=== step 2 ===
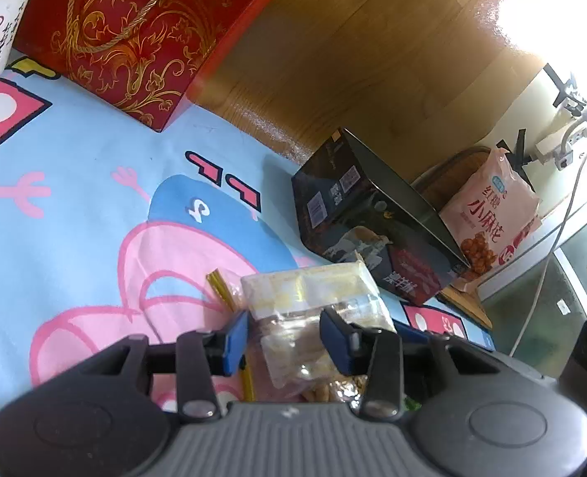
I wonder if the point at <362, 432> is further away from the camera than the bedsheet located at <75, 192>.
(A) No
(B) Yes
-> (A) No
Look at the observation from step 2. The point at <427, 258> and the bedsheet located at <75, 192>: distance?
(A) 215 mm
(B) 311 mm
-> (B) 311 mm
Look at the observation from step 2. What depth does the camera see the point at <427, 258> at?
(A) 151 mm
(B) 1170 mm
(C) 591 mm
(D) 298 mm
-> (D) 298 mm
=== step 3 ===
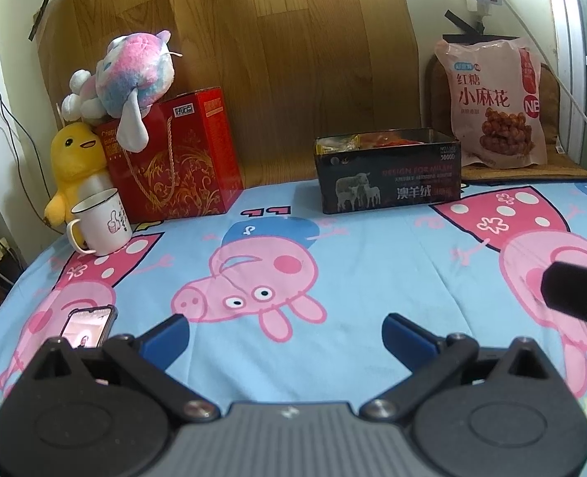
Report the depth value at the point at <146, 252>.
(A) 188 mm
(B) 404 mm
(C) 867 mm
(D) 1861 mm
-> (B) 404 mm
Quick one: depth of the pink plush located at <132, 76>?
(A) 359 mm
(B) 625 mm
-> (A) 359 mm
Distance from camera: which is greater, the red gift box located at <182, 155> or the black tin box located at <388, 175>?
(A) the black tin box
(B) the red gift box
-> (B) the red gift box
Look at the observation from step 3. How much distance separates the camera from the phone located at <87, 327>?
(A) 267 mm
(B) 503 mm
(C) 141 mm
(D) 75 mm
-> (A) 267 mm
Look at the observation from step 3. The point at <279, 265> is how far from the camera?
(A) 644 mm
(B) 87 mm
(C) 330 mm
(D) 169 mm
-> (C) 330 mm
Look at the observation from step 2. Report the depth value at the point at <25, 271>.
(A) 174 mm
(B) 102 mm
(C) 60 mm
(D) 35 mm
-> (B) 102 mm
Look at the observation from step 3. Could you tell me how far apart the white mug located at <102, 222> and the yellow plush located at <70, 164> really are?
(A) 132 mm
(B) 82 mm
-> (A) 132 mm
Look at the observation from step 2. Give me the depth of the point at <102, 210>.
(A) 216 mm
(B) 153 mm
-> (B) 153 mm
